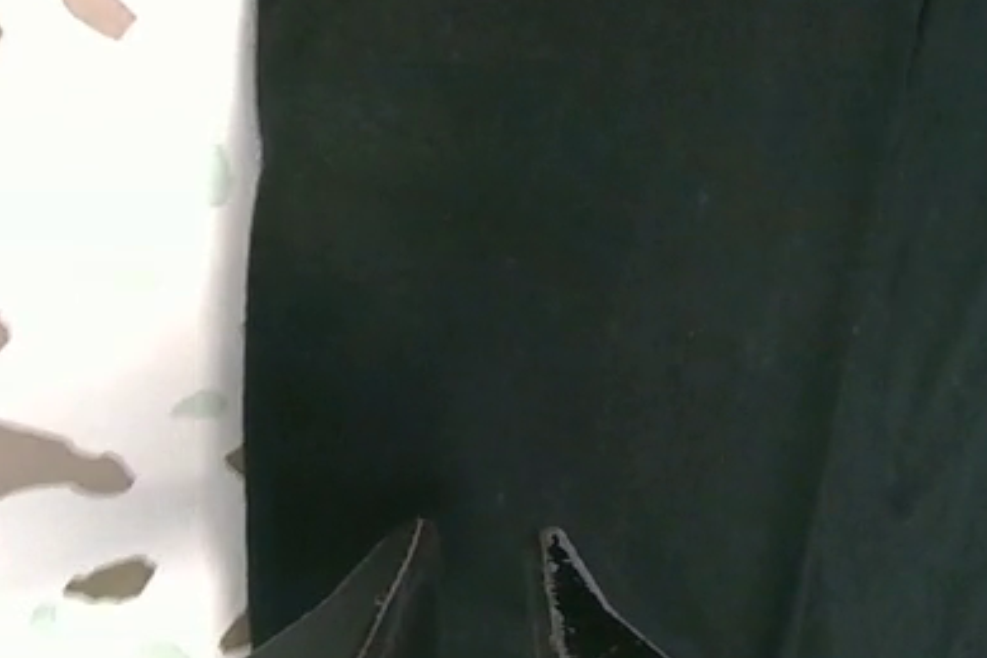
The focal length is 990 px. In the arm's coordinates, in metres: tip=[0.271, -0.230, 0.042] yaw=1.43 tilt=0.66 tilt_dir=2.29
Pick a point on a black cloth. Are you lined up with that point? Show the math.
Black cloth: at (735, 125)
Going straight down, the gripper lands at: (407, 464)
Offset right in the image ≈ 0.067 m
Offset up in the image ≈ 0.056 m
Image right, in the arm's axes = (cos(yaw), sin(yaw)) = (cos(1.43), sin(1.43)) = (0.140, 0.990)
Image up, in the arm's axes = (-sin(yaw), cos(yaw)) = (-0.990, 0.140)
Move = offset right × image right + offset up × image up = 0.067 × (0.140, 0.990) + 0.056 × (-0.990, 0.140) = (-0.046, 0.074) m
New position = tip + move = (0.271, -0.230) + (-0.046, 0.074) = (0.225, -0.156) m
Distance to move = √((-0.046)² + 0.074²) = 0.087 m
Lined up (within 0.02 m)? 0.087 ≥ 0.02, so no
